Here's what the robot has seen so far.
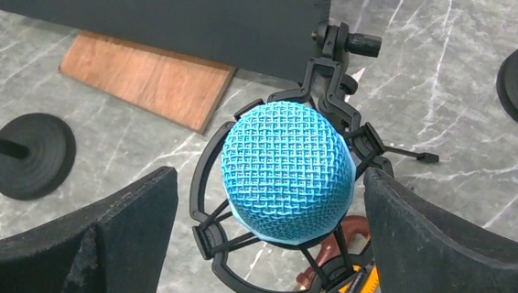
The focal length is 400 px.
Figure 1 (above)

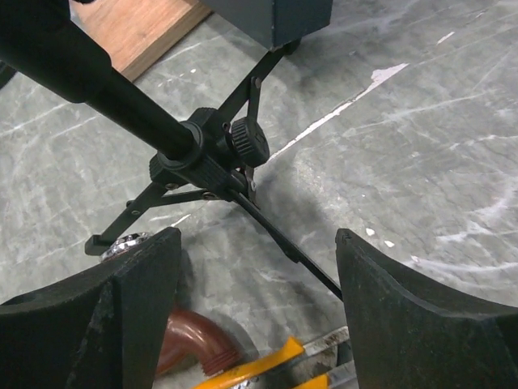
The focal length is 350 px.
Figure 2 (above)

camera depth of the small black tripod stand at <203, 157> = 146 millimeters
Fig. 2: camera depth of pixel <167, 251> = 132 millimeters
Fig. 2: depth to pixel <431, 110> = 180 millimeters
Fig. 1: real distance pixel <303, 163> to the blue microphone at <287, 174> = 6 millimeters
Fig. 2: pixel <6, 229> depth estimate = 286 millimeters
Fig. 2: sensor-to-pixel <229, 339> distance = 184 millimeters
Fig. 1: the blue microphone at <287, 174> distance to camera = 122 millimeters
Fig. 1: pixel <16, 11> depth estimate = 537 millimeters
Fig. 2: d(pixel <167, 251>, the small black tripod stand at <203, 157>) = 40 millimeters
